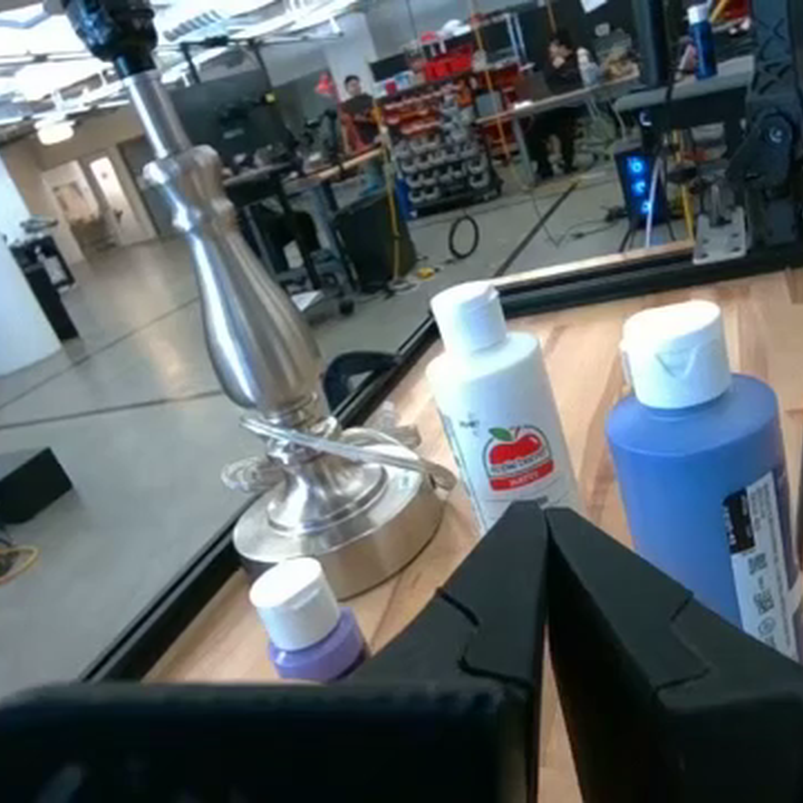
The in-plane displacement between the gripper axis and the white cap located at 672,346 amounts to 5 centimetres to the right and 0 centimetres up.
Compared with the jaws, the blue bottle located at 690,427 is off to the right.
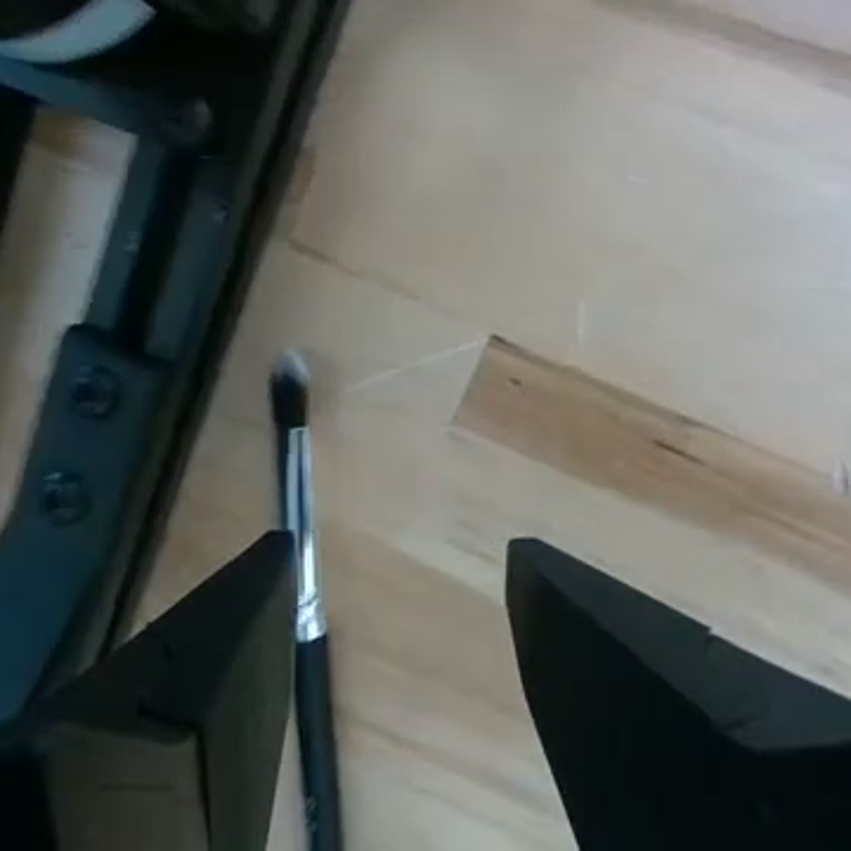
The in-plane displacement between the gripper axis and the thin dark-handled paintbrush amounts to 2 centimetres to the left and 2 centimetres up.
